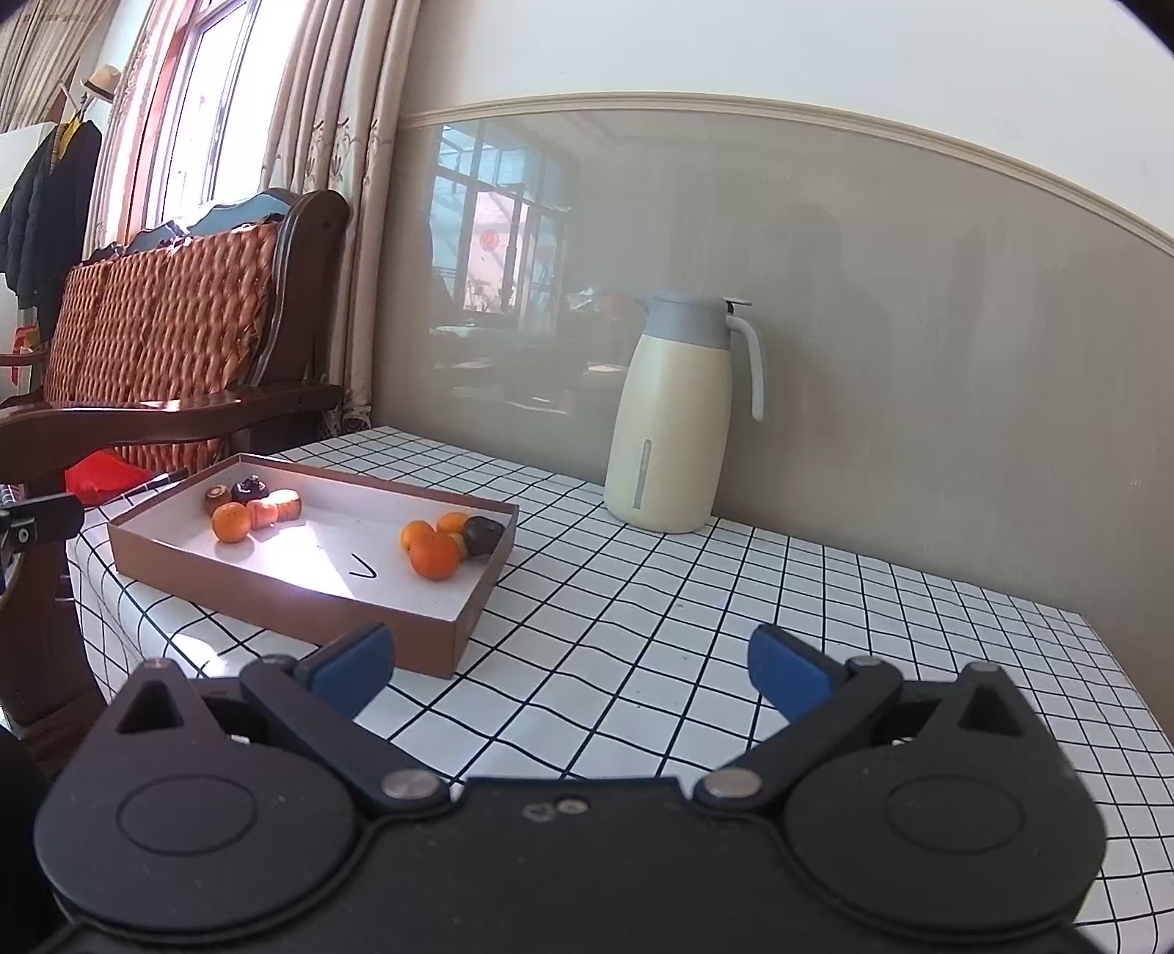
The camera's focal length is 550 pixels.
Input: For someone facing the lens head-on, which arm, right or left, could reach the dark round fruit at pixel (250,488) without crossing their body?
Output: right
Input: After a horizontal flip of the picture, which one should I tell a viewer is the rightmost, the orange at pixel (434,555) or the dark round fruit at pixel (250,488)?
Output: the dark round fruit
